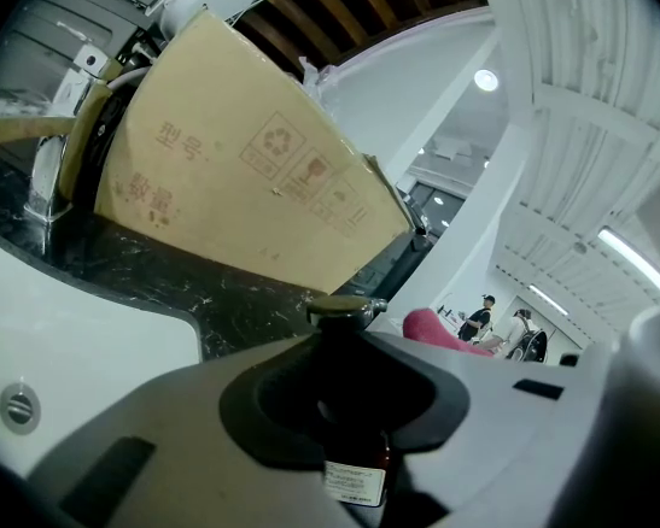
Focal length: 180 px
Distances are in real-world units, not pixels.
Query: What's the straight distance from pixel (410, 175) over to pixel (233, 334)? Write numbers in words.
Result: six hundred thirty centimetres
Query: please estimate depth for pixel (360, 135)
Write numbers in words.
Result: seventy-two centimetres
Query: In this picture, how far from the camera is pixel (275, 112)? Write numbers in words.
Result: sixteen centimetres
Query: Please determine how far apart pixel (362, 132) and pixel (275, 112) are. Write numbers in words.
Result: seventy-four centimetres
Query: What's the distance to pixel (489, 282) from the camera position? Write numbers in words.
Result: four hundred twenty-two centimetres
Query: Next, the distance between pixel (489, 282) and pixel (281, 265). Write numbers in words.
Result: six hundred eleven centimetres
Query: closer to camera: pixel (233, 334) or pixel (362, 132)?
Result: pixel (233, 334)
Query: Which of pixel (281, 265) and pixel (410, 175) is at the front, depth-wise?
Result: pixel (281, 265)
